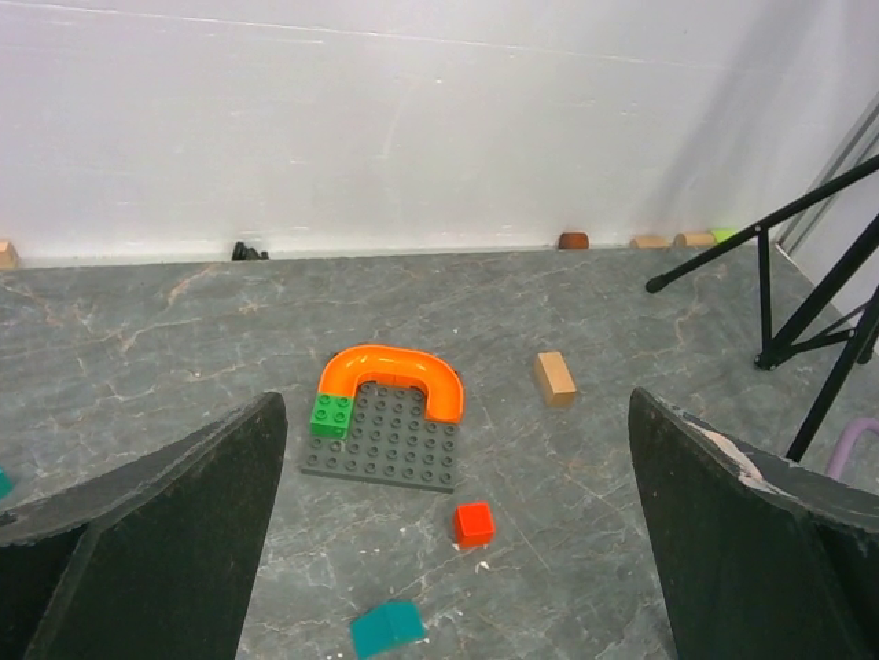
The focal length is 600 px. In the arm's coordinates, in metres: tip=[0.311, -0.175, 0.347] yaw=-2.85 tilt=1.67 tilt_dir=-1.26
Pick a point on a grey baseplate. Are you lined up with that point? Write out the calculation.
Grey baseplate: pixel (396, 453)
Where the gripper would land if lowered vertically: below the picture
Gap right in the picture ≈ 0.008 m
Gap up in the picture ≈ 0.194 m
Picture right, in the arm's axes = (cos(yaw), sin(yaw)) = (cos(-2.85), sin(-2.85)) = (-0.958, -0.287)
Picture up, in the arm's axes = (-sin(yaw), cos(yaw)) = (0.287, -0.958)
Move = gap right · picture right + gap up · picture up = 0.008 · (-0.958, -0.287) + 0.194 · (0.287, -0.958) = (0.048, -0.188) m
Goal = tip + move = (0.311, -0.175) + (0.048, -0.188) = (0.359, -0.363) m
Distance to move = √(0.048² + (-0.188)²) = 0.194 m
Lined up (within 0.02 m)? 0.194 ≥ 0.02, so no
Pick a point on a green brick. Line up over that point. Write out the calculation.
Green brick: pixel (335, 406)
Where the gripper would land if lowered vertically: below the picture
Gap right in the picture ≈ -0.047 m
Gap up in the picture ≈ 0.221 m
Picture right, in the arm's axes = (cos(yaw), sin(yaw)) = (cos(-2.85), sin(-2.85)) = (-0.958, -0.287)
Picture up, in the arm's axes = (-sin(yaw), cos(yaw)) = (0.287, -0.958)
Move = gap right · picture right + gap up · picture up = -0.047 · (-0.958, -0.287) + 0.221 · (0.287, -0.958) = (0.108, -0.198) m
Goal = tip + move = (0.311, -0.175) + (0.108, -0.198) = (0.419, -0.373) m
Distance to move = √(0.108² + (-0.198)²) = 0.226 m
Lined up before the move (within 0.02 m)? 0.226 ≥ 0.02, so no
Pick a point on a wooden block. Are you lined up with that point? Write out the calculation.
Wooden block: pixel (554, 377)
Where the gripper would land if lowered vertically: below the picture
Gap right in the picture ≈ 0.153 m
Gap up in the picture ≈ 0.286 m
Picture right, in the arm's axes = (cos(yaw), sin(yaw)) = (cos(-2.85), sin(-2.85)) = (-0.958, -0.287)
Picture up, in the arm's axes = (-sin(yaw), cos(yaw)) = (0.287, -0.958)
Move = gap right · picture right + gap up · picture up = 0.153 · (-0.958, -0.287) + 0.286 · (0.287, -0.958) = (-0.064, -0.318) m
Goal = tip + move = (0.311, -0.175) + (-0.064, -0.318) = (0.247, -0.493) m
Distance to move = √((-0.064)² + (-0.318)²) = 0.324 m
Lined up (within 0.02 m)? 0.324 ≥ 0.02, so no
